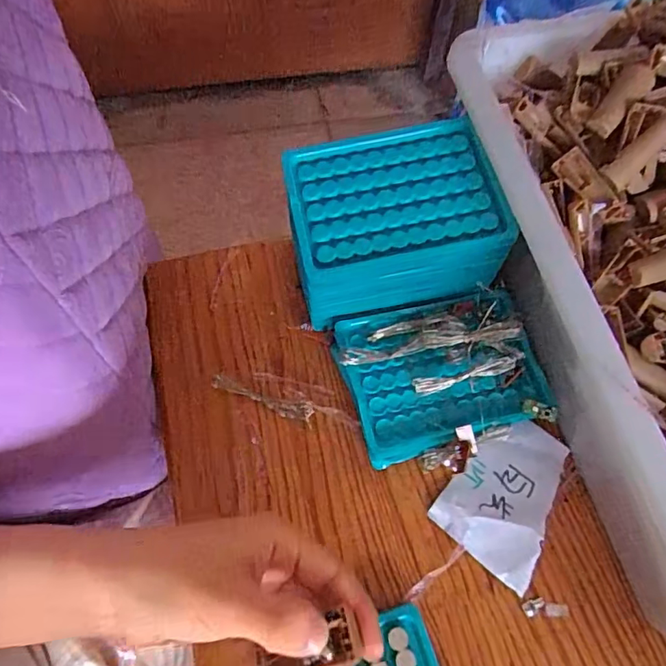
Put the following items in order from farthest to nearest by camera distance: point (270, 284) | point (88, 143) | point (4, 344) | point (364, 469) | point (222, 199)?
point (222, 199)
point (270, 284)
point (364, 469)
point (88, 143)
point (4, 344)

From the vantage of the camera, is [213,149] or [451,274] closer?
[451,274]

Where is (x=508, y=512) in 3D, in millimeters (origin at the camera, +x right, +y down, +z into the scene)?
(112, 114, 333)

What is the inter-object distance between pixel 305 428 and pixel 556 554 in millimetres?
178

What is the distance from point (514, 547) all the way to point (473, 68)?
30.7 cm

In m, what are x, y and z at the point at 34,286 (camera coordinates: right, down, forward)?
(-0.125, -0.020, 0.219)

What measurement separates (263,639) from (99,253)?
0.212 metres

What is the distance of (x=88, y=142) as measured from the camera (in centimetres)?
30.9

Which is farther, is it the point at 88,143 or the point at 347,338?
the point at 347,338

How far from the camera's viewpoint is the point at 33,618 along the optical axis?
0.783ft

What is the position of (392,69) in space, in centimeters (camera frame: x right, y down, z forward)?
(13.6, -59.8, 118.5)

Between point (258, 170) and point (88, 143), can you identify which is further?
point (258, 170)

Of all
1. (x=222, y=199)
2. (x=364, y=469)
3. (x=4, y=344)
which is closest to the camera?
(x=4, y=344)

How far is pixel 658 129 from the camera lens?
305 millimetres

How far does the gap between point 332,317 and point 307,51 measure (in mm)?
1039

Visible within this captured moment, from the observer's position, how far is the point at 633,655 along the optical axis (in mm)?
303

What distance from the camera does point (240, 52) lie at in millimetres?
1189

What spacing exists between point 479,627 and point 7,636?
25.1 cm

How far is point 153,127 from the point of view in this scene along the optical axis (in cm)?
114.6

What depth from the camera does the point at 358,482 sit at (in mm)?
346

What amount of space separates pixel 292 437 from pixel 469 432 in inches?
4.64

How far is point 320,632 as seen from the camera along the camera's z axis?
8.34 inches

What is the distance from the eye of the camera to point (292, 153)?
338mm
